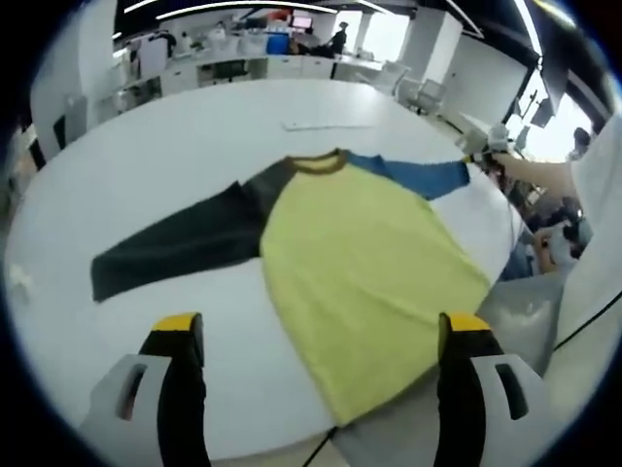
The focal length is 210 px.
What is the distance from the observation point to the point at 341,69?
2.651 metres

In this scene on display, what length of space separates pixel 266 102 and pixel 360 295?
66.9 centimetres

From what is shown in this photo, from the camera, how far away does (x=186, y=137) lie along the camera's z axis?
1.373ft

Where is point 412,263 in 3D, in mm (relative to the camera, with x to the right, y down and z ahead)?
(150, 57, 305)

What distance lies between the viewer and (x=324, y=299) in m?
0.248

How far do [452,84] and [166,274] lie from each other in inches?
225.57

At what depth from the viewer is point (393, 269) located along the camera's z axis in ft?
0.957

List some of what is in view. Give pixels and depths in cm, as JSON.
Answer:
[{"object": "white round table", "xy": [175, 136], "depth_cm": 41.8}, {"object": "long-sleeved shirt", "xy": [362, 271], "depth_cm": 28.1}, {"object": "blue sleeve", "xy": [413, 175], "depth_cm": 46.2}, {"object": "dark sleeve", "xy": [179, 248], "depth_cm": 24.3}]

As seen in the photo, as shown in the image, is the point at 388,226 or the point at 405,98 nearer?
the point at 388,226

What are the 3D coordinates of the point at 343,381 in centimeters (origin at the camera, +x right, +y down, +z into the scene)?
(2.8, 17.6, 18.7)

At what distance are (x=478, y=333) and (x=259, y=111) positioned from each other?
27.05 inches

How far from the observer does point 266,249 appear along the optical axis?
274mm

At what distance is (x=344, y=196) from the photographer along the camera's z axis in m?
0.367

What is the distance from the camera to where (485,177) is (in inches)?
24.35

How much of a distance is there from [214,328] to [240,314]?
0.038 m

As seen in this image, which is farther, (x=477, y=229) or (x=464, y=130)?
(x=464, y=130)

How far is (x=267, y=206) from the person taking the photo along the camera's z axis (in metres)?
0.318

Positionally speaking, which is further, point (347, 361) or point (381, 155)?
point (381, 155)
